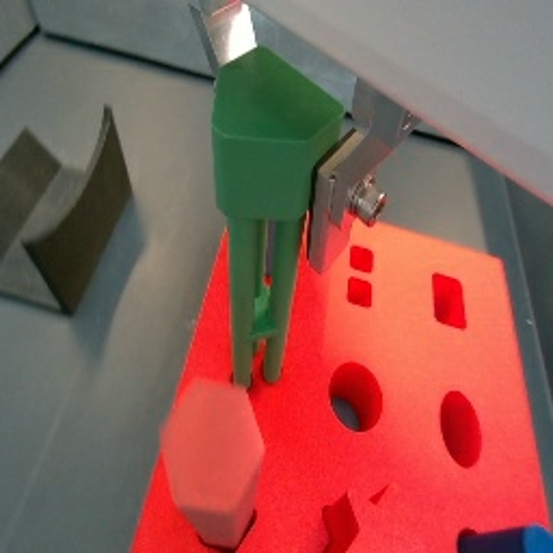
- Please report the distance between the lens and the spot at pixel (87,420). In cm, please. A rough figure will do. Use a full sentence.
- Measured from the camera, the spot at pixel (87,420) is 25 centimeters away.
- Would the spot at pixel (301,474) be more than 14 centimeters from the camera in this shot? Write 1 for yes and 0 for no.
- 1
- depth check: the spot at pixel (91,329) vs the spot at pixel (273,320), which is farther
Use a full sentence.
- Of the spot at pixel (91,329) and the spot at pixel (273,320), the more remote from the camera is the spot at pixel (91,329).
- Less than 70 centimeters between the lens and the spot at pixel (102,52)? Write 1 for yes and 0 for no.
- 1
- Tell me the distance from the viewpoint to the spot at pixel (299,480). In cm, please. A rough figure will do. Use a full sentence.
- Measured from the camera, the spot at pixel (299,480) is 20 centimeters away.
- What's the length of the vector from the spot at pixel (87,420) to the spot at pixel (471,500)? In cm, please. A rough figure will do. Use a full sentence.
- distance from the spot at pixel (87,420) to the spot at pixel (471,500) is roughly 26 centimeters
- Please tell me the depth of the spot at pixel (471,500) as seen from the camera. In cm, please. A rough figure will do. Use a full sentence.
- The spot at pixel (471,500) is at a depth of 20 centimeters.
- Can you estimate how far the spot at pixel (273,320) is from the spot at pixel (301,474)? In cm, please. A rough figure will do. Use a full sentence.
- Measured point to point, the spot at pixel (301,474) and the spot at pixel (273,320) are 7 centimeters apart.
